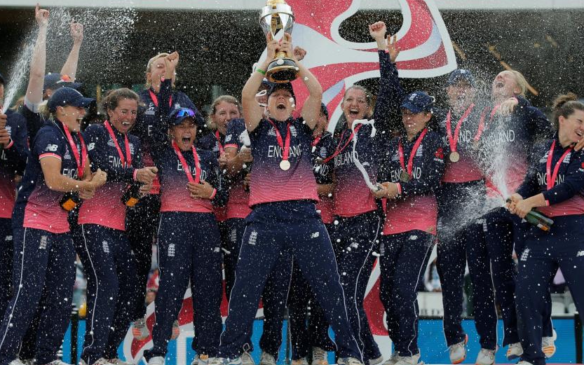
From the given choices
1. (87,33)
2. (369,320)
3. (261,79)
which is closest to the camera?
(261,79)

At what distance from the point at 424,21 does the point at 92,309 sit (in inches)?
263

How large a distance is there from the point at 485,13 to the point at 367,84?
445 centimetres

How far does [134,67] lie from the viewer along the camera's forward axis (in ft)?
77.9

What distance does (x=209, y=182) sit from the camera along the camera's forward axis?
1168 centimetres

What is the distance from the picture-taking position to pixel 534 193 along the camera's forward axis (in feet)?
37.2

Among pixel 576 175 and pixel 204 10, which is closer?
pixel 576 175

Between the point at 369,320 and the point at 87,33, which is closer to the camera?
the point at 369,320

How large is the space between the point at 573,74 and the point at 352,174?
45.9ft

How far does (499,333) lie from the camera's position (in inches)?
615

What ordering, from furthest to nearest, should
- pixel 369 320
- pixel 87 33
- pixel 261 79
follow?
pixel 87 33
pixel 369 320
pixel 261 79

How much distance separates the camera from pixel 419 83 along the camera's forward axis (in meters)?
20.9

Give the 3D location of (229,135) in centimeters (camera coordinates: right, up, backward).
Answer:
(-46, 35, -1211)

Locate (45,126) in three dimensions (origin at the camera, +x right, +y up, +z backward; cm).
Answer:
(-165, 38, -1101)

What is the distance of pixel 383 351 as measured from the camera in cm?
1564

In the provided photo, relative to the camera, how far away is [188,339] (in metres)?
15.7

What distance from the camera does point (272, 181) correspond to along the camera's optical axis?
10.5m

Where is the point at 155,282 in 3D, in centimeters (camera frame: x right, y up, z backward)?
(-176, -130, -2127)

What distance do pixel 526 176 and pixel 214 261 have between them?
88.2 inches

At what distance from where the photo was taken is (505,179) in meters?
11.7

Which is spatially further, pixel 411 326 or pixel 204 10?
pixel 204 10

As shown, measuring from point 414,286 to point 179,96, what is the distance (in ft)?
7.97

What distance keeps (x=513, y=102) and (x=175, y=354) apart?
516 centimetres
